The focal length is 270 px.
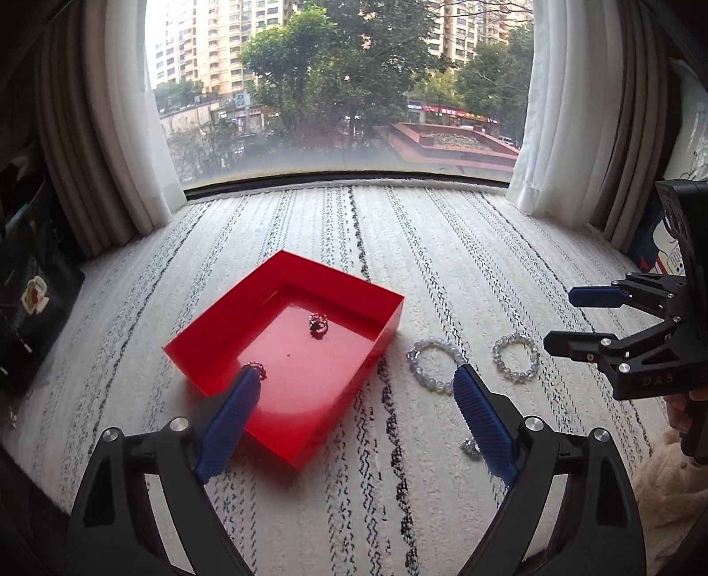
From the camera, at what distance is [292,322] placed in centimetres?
32.6

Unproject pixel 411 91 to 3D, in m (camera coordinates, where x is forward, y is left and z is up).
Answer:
(0.515, -0.142, 0.494)

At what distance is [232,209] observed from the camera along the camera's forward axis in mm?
568

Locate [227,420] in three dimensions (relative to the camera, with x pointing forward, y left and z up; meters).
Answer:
(0.078, 0.042, -0.042)

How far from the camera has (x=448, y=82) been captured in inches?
19.44

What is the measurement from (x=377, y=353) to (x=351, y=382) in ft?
0.193

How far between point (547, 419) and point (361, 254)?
356 millimetres

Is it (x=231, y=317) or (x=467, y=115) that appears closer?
(x=231, y=317)

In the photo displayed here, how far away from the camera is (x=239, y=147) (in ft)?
1.902

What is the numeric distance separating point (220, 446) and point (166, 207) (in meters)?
0.660

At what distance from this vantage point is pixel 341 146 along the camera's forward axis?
610mm

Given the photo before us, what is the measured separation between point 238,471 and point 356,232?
410mm

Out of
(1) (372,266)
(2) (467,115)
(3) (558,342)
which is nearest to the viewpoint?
(3) (558,342)

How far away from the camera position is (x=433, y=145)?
2.022 ft

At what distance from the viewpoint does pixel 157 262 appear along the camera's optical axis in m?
0.427

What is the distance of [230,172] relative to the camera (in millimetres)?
621

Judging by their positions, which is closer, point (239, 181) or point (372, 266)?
point (372, 266)
